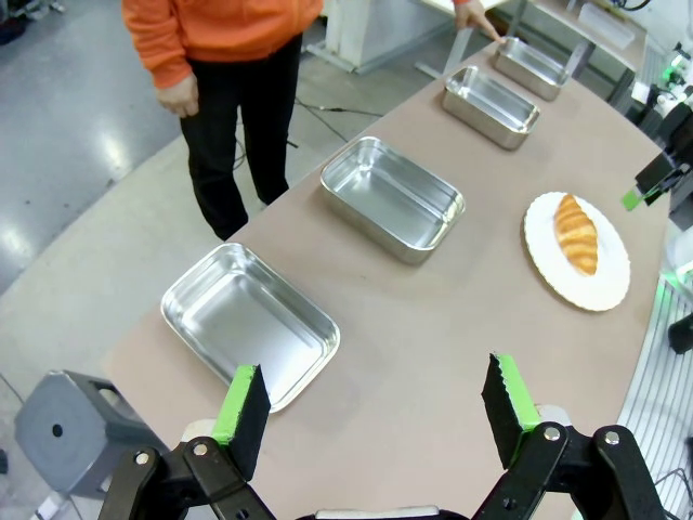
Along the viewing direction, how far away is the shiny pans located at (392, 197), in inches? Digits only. 22.9
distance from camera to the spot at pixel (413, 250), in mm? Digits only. 487
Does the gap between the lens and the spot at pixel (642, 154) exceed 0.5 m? yes
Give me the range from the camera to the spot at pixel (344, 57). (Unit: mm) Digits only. 2114
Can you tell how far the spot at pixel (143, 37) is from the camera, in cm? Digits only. 56.1
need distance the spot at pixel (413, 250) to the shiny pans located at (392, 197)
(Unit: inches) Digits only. 5.0
